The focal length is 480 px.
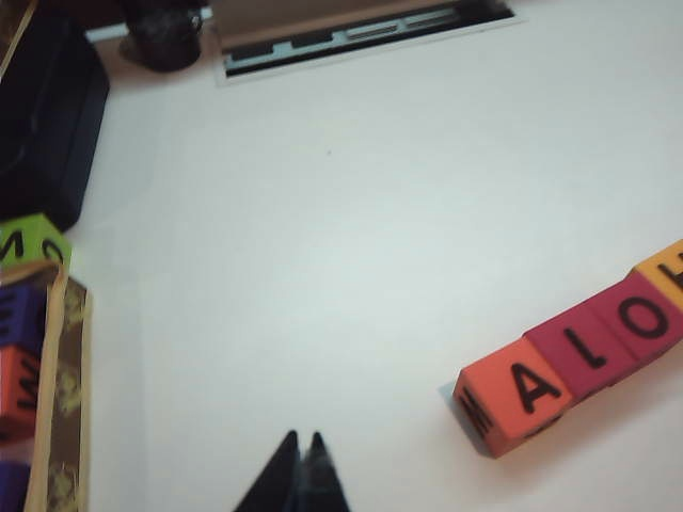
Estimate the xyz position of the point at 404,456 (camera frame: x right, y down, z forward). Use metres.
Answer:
(0.037, 0.137, 0.334)

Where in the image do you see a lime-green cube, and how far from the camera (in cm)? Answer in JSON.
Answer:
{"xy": [33, 244], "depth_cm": 39.9}

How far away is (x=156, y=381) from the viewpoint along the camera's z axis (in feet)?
1.240

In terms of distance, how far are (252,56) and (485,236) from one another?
39.3cm

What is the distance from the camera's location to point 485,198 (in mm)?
464

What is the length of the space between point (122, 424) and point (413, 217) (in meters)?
0.296

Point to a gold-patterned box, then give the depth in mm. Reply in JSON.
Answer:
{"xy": [60, 405], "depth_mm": 341}

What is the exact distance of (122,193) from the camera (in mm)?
497

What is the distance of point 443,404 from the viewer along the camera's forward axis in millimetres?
353

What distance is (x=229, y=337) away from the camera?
1.299 ft

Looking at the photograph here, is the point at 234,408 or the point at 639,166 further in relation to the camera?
the point at 639,166

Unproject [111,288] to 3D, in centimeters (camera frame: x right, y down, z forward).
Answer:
(-21.2, 2.8, 43.1)

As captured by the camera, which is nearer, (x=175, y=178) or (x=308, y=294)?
(x=308, y=294)

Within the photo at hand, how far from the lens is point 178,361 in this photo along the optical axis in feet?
1.268

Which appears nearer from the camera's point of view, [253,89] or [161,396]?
[161,396]

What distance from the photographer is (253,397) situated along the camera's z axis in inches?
14.38

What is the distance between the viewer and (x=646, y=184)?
1.516 ft

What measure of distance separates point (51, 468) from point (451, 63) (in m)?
0.561

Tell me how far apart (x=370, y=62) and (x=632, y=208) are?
34.3cm
